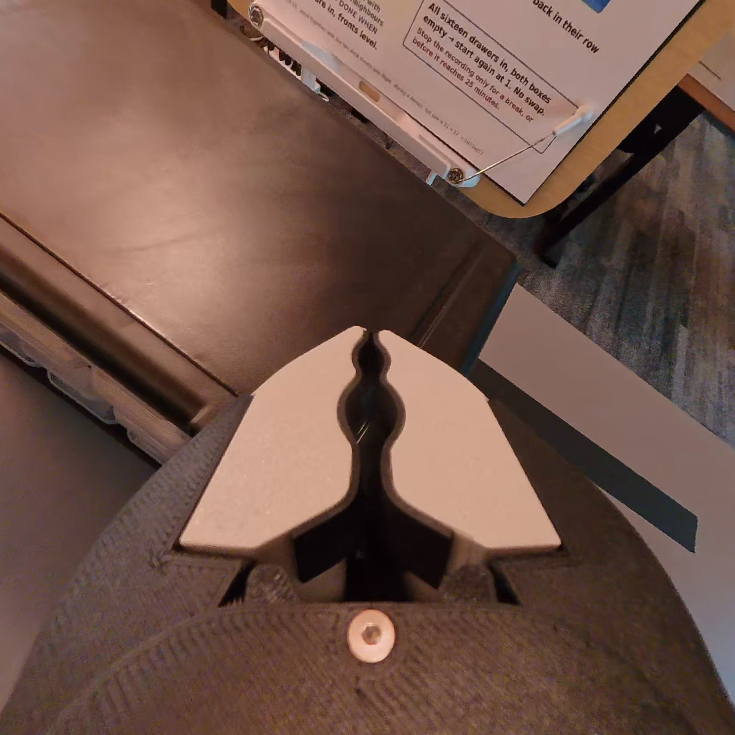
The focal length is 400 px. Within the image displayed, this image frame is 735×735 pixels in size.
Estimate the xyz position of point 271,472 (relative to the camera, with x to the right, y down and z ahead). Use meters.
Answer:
(-0.018, 0.020, 0.077)

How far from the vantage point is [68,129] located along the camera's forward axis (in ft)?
0.452

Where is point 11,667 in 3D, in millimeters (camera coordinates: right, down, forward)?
(-204, 171, 233)

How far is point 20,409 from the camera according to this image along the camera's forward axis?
0.282 metres

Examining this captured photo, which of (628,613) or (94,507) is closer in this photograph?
(628,613)

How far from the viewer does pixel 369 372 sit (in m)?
0.125

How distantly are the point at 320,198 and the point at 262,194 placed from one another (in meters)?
0.024

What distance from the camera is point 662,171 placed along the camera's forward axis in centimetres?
258.8

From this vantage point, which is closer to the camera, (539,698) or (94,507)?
(539,698)

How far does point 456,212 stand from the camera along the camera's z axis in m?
0.192

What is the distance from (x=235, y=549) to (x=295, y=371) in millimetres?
50

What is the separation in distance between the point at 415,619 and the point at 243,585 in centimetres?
2.6

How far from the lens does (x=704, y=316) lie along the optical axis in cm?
203.2

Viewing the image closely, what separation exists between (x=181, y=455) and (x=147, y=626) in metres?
0.032

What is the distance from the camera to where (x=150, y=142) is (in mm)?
147

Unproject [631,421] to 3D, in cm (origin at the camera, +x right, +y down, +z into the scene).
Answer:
(33.2, 6.7, 49.8)

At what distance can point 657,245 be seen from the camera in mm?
2168

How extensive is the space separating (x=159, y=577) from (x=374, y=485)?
87 millimetres

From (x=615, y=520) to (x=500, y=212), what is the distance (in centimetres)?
30.4

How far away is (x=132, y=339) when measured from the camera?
0.388 ft
